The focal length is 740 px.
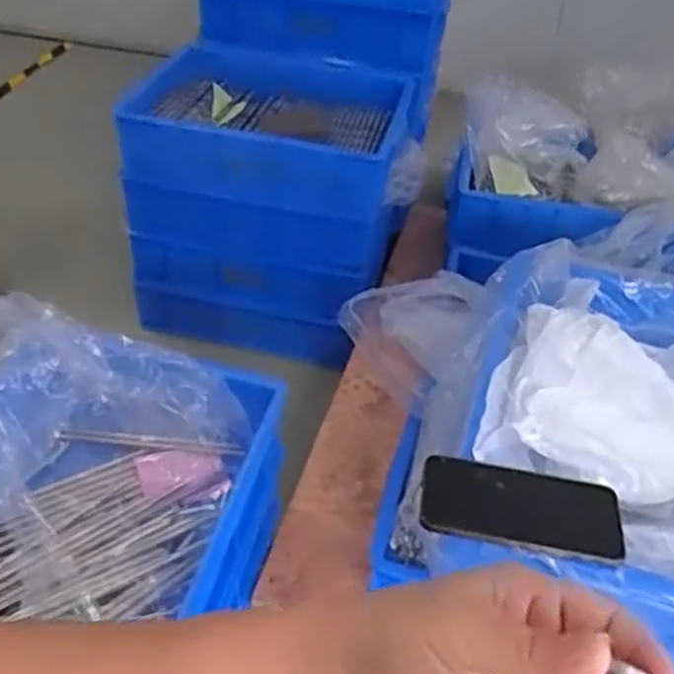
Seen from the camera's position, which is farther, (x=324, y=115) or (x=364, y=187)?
(x=324, y=115)

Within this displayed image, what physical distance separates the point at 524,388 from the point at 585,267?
0.699 ft

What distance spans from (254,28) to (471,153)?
444mm

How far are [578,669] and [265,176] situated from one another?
89.6cm

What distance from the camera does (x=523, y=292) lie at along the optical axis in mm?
793

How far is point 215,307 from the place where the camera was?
4.129 ft

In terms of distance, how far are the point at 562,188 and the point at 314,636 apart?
38.58 inches

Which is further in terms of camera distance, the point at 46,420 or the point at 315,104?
the point at 315,104

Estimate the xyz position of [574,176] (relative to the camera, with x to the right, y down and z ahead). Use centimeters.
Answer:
(36.7, -24.9, 114.9)

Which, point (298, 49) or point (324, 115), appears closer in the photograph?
point (324, 115)

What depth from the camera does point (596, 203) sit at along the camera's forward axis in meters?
1.141

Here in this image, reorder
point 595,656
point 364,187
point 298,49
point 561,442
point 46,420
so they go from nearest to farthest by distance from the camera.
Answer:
point 595,656 < point 561,442 < point 46,420 < point 364,187 < point 298,49

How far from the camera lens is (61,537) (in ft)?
2.393

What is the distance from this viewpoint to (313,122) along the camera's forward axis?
113.5 centimetres

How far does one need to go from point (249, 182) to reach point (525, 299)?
1.581 ft

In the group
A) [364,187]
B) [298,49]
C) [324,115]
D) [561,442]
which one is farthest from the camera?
[298,49]

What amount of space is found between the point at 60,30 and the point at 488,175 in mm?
1991

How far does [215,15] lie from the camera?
1.256 metres

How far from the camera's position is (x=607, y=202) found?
112.7 centimetres

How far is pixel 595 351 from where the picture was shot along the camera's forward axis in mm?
719

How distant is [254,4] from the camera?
122.2cm

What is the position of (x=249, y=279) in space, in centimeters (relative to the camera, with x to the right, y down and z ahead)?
(-14.4, -9.4, 121.1)

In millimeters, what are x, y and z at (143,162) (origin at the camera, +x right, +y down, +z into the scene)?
(-295, -266, 1115)
